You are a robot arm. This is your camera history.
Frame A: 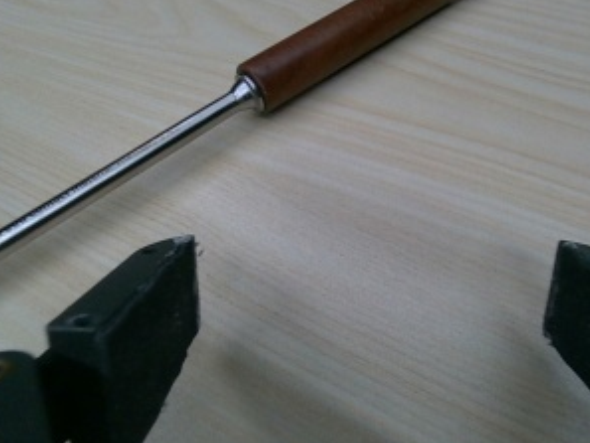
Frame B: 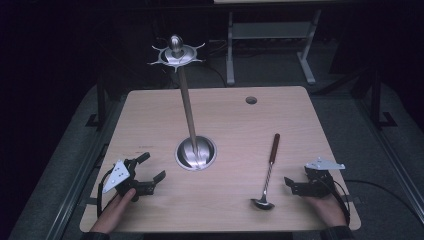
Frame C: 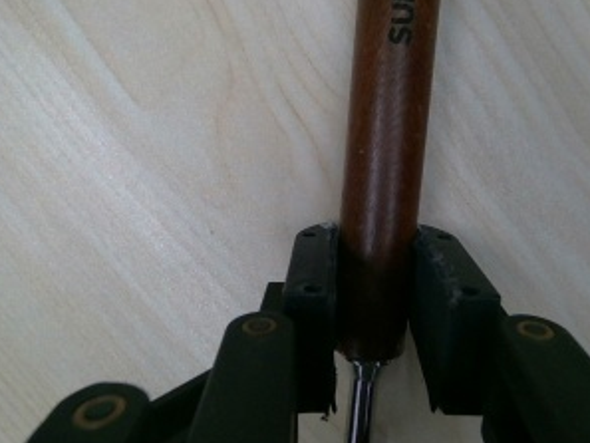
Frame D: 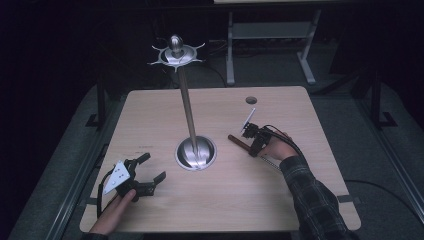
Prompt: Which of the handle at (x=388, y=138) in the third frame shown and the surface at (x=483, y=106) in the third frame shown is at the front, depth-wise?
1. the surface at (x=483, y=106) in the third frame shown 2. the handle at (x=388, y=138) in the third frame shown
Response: 2

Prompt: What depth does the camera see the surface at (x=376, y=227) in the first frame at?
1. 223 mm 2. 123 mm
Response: 2

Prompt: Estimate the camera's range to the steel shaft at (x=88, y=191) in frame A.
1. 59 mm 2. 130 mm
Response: 2

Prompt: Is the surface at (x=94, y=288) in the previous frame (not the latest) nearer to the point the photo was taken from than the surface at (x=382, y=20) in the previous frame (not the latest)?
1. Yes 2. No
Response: 2

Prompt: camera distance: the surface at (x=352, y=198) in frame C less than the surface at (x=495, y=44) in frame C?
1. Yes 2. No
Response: 1

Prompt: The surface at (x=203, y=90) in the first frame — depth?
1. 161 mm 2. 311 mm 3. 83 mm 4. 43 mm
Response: 1

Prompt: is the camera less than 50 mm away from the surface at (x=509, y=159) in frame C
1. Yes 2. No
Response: 2

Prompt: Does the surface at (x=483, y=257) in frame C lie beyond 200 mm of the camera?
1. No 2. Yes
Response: 1

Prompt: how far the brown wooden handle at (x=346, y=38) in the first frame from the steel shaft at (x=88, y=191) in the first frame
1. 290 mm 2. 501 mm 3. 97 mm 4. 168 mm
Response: 3

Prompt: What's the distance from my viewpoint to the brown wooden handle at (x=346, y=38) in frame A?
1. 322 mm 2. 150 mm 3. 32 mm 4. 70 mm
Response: 2

